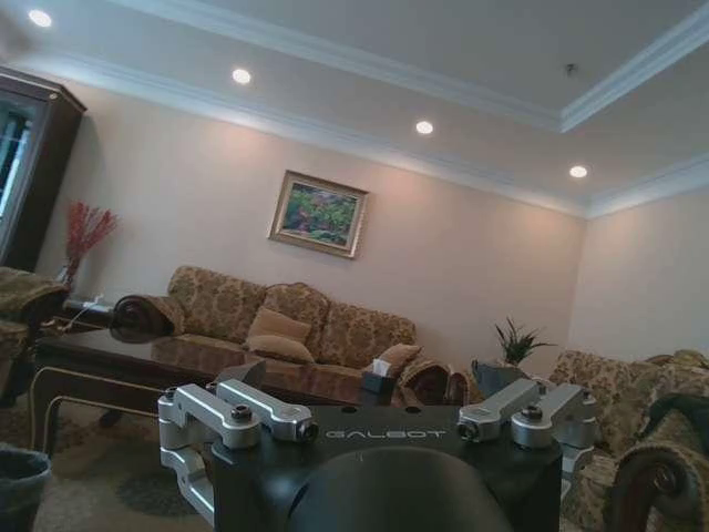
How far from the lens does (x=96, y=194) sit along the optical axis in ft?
12.161

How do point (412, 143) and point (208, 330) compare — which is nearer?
point (208, 330)

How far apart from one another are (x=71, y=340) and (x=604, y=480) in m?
2.050

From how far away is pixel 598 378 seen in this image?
251.9 centimetres

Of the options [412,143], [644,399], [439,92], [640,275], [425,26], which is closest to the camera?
[644,399]

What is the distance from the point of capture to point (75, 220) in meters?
3.445

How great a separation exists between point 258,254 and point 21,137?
2006mm

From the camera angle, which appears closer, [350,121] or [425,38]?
[425,38]

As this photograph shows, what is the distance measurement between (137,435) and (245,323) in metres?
1.318

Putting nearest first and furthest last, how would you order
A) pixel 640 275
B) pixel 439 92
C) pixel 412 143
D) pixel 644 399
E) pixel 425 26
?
pixel 644 399
pixel 425 26
pixel 439 92
pixel 640 275
pixel 412 143

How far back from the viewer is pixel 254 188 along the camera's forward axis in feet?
12.806

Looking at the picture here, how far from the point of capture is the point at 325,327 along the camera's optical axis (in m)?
3.579

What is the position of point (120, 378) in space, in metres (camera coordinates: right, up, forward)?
(-0.854, -0.411, 1.611)

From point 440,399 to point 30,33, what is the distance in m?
4.359

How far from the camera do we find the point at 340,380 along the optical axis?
222.9 centimetres

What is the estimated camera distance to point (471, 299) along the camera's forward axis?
4073 mm

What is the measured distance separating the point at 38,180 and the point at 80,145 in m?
0.535

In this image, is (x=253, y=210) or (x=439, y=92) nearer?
(x=439, y=92)

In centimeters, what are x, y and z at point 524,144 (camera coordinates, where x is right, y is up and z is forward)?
(144.6, 102.2, 354.8)

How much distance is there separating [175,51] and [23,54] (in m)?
1.540

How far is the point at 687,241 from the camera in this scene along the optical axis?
10.246 ft

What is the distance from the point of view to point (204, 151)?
3.874 meters

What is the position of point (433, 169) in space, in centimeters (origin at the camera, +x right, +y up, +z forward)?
(81.3, 95.6, 414.9)
